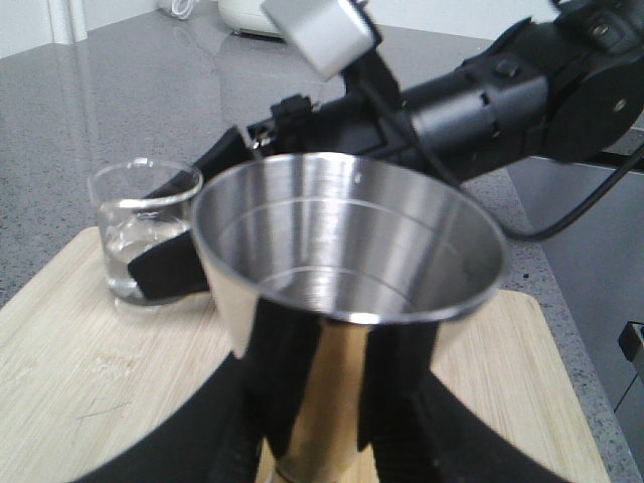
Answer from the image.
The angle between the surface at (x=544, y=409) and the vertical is 87 degrees.
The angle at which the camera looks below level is 33 degrees.
